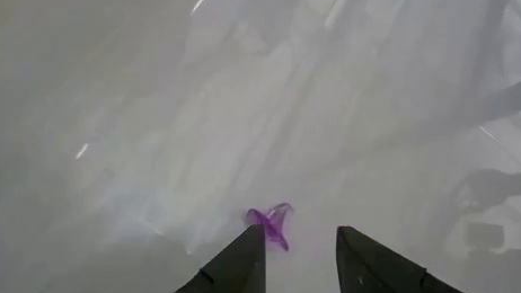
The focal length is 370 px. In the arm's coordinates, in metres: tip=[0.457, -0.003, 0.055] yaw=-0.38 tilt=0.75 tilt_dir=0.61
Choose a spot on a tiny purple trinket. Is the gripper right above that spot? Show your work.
Tiny purple trinket: at (272, 222)
Spot straight below the gripper: (236, 252)
Offset right in the picture ≈ 0.016 m
Offset up in the picture ≈ 0.013 m
Picture right, in the arm's axes = (cos(yaw), sin(yaw)) = (cos(-0.38), sin(-0.38)) = (0.929, -0.371)
Picture up, in the arm's axes = (-sin(yaw), cos(yaw)) = (0.371, 0.929)
Move = offset right * picture right + offset up * picture up = 0.016 * (0.929, -0.371) + 0.013 * (0.371, 0.929) = (0.020, 0.006) m
Goal = tip + move = (0.457, -0.003) + (0.020, 0.006) = (0.477, 0.003) m
Distance to move = sqrt(0.020^2 + 0.006^2) = 0.021 m
Lined up (within 0.02 m)? 0.021 >= 0.02, so no
